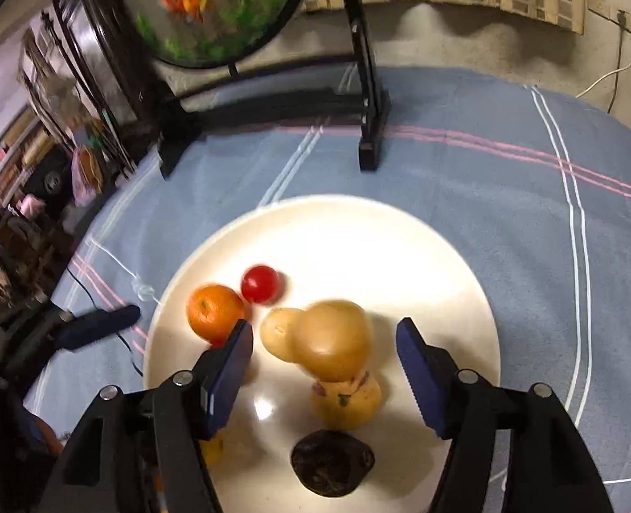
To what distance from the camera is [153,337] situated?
0.195m

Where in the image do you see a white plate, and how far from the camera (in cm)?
(330, 239), 21.8 cm

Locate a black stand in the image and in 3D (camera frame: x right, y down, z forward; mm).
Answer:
(370, 96), at (57, -171, 253)

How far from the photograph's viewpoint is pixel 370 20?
2.049ft

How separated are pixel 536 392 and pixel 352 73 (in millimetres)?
491

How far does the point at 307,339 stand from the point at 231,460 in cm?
12.3

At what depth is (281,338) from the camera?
16.3 cm

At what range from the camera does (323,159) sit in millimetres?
303

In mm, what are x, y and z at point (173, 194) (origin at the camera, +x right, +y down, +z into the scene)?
(-208, -89, 354)

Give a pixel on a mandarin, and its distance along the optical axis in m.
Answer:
(214, 310), 0.182 m

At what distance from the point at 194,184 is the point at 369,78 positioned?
0.861ft

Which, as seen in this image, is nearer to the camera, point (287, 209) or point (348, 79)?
point (287, 209)

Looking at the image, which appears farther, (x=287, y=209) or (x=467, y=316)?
(x=287, y=209)

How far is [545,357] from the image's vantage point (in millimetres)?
127

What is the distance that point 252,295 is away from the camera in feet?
0.651

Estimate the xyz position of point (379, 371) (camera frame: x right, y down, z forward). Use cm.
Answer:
(4.1, 7.5, 16.3)

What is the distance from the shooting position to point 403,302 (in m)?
0.179

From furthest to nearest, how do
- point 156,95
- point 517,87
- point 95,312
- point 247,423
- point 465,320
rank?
point 156,95 > point 517,87 > point 247,423 > point 465,320 > point 95,312

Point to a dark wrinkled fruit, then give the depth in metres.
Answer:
(332, 462), 0.120 metres

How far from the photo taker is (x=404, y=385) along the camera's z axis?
0.504ft

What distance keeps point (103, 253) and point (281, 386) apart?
36.0 cm

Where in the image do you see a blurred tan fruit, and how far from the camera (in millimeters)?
[334, 339], 132 millimeters
